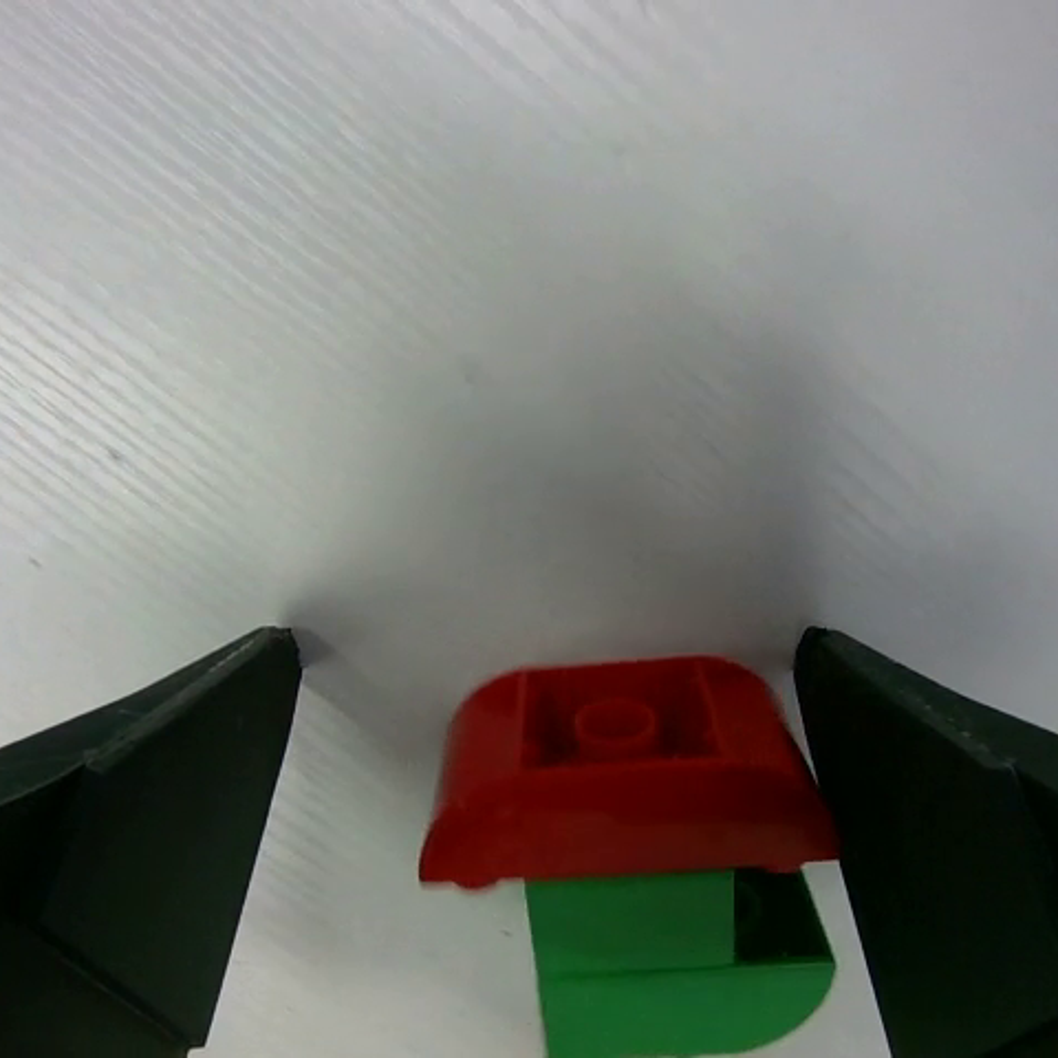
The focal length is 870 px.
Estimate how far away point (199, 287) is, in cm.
13.2
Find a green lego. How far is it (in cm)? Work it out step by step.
Position in the image: (677, 973)
Edges: (535, 974), (832, 954)
Span in the image = √((832 − 535)² + (974 − 954)²) = 298 px
True span ≈ 4.6 cm
Distance = focal length × true span ÷ span in the image = 870 × 4.6 ÷ 298 = 13.4 cm
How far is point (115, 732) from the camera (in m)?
0.097
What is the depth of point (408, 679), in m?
0.154
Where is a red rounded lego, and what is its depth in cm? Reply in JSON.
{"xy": [618, 765], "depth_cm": 12.2}
